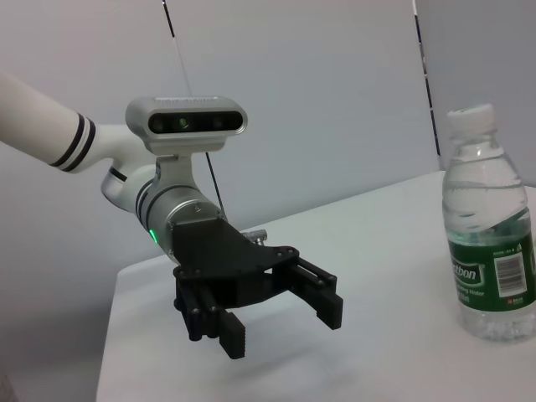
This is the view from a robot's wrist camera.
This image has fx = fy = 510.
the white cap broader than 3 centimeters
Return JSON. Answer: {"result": false}
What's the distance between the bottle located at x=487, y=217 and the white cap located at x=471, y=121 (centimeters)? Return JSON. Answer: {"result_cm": 6.8}
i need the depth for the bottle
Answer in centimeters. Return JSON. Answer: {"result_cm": 36.1}
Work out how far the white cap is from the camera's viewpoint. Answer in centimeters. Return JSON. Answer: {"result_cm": 35.4}
